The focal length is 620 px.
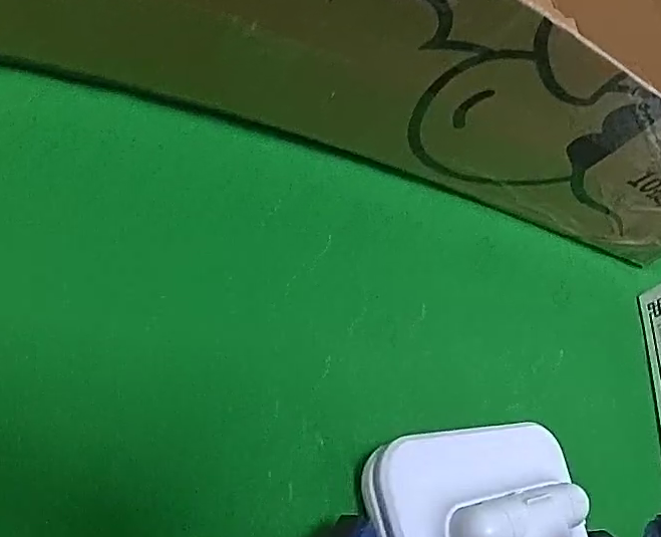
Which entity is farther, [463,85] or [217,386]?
[463,85]

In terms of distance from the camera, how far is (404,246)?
171 millimetres

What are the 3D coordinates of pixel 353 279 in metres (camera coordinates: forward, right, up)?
(0.155, 0.006, -0.003)

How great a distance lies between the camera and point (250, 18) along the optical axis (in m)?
0.122

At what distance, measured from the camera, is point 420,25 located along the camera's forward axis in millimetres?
125

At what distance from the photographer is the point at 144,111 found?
13.9 centimetres

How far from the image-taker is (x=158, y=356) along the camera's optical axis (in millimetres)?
117

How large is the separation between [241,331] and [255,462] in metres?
0.027

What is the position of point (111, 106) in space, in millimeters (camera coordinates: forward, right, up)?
(135, -53, 38)

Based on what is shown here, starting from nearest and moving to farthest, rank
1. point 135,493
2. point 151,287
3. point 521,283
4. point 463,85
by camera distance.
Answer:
point 135,493 < point 151,287 < point 463,85 < point 521,283

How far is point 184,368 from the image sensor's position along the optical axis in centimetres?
11.8

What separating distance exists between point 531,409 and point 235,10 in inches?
5.31

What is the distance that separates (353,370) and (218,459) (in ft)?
0.137

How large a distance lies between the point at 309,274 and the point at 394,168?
0.053 m

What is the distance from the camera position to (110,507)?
3.82 inches

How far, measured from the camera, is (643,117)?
0.154 metres

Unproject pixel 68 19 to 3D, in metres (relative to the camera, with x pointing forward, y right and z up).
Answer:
(0.112, -0.057, 0.051)

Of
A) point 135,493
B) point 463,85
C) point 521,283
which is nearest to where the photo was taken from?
point 135,493

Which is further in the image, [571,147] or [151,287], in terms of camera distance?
[571,147]

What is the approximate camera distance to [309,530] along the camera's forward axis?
116 millimetres

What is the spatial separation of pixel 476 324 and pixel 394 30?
3.50 inches

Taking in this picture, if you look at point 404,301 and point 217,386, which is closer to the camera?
point 217,386

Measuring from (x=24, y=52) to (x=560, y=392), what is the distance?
0.178m
